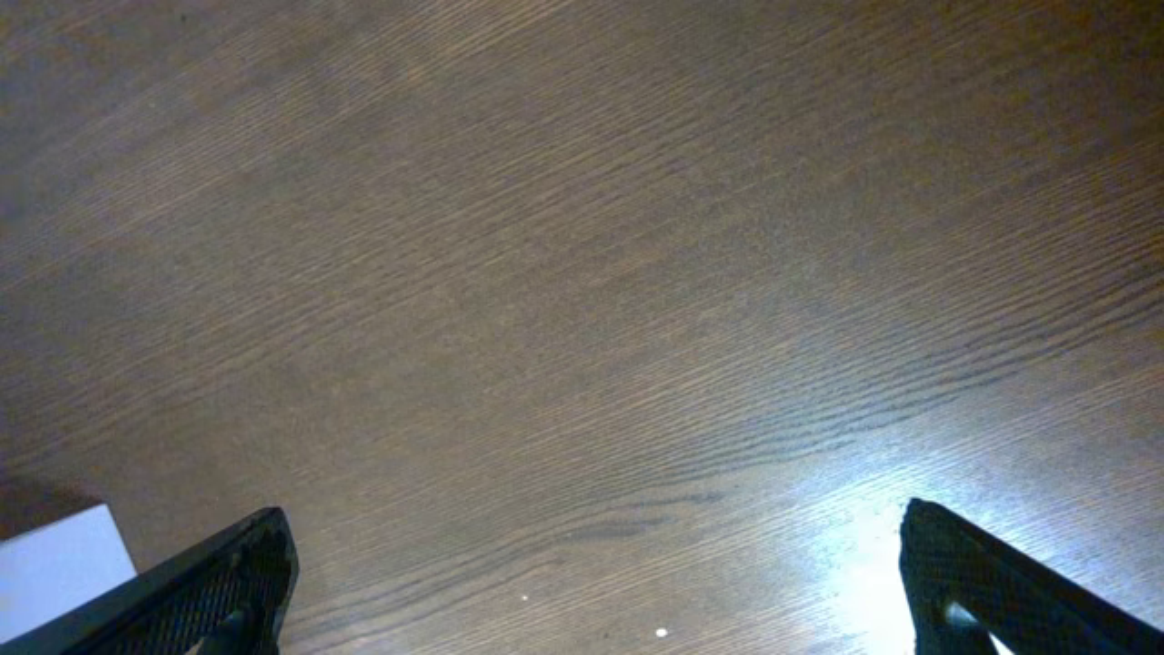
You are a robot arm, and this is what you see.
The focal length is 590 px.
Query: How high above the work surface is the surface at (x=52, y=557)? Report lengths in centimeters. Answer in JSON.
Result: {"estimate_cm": 4.0}
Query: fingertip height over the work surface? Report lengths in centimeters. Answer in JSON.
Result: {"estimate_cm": 22.7}
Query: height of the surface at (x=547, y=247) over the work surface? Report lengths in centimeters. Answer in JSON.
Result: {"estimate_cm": 0.0}
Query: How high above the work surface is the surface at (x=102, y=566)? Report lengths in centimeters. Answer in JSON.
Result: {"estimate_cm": 1.9}
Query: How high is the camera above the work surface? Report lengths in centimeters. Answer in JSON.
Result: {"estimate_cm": 31.9}
